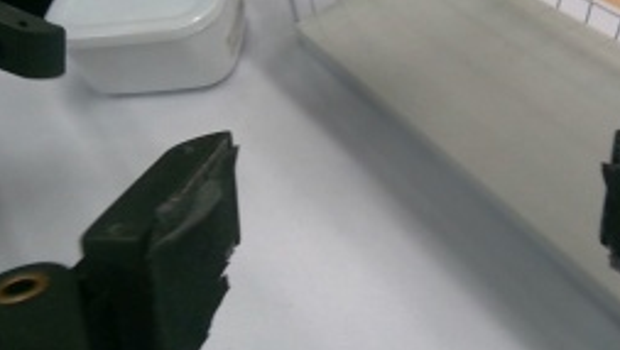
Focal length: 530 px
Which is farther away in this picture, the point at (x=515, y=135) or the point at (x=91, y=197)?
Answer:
The point at (x=91, y=197)
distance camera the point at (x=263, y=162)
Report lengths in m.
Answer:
Around 0.354 m
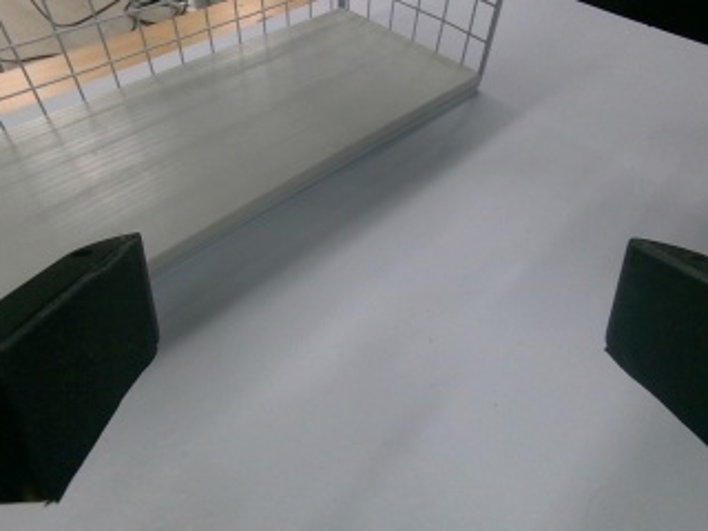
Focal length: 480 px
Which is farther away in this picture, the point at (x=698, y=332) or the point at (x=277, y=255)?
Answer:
The point at (x=277, y=255)
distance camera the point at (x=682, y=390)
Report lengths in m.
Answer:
Around 0.068 m
